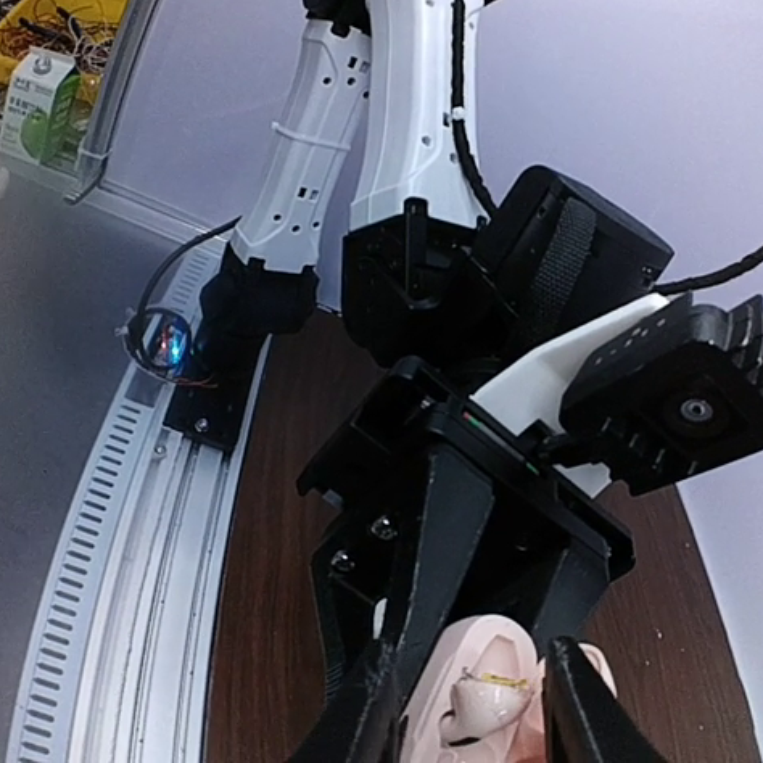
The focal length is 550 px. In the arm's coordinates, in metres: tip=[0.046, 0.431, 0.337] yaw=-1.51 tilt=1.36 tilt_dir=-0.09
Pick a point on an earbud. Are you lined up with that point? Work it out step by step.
Earbud: at (477, 694)
Going straight down, the gripper lands at: (448, 678)
Gap right in the picture: about 0.004 m
Gap up in the picture: about -0.004 m
Picture right, in the arm's axes = (cos(yaw), sin(yaw)) = (cos(-1.51), sin(-1.51)) = (0.061, -0.998)
Picture up, in the arm's axes = (-sin(yaw), cos(yaw)) = (0.998, 0.061)
Move = gap right * picture right + gap up * picture up = 0.004 * (0.061, -0.998) + (-0.004) * (0.998, 0.061) = (-0.004, -0.004) m
Goal = tip + move = (0.046, 0.431) + (-0.004, -0.004) = (0.042, 0.427) m
Distance to move = sqrt((-0.004)^2 + (-0.004)^2) = 0.006 m
Lined up (within 0.02 m)? 0.006 < 0.02, so yes
